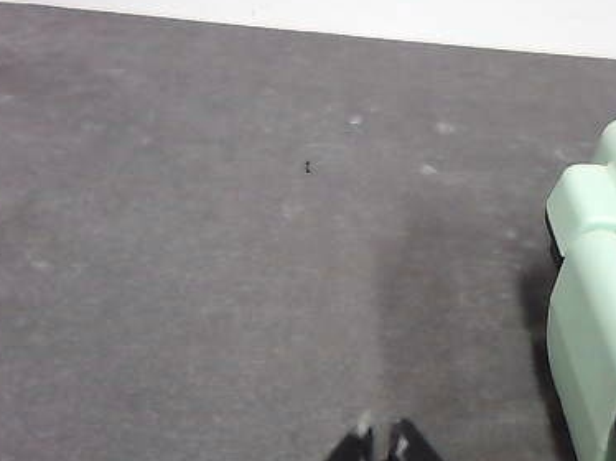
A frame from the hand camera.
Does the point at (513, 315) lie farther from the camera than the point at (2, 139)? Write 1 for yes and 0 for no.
0
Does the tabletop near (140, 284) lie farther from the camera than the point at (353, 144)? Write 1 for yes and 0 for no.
0
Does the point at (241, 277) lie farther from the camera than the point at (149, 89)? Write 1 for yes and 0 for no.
0
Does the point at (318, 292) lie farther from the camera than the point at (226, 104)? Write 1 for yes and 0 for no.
0
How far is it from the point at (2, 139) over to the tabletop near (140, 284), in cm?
17.7
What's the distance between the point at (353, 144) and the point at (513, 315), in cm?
19.3
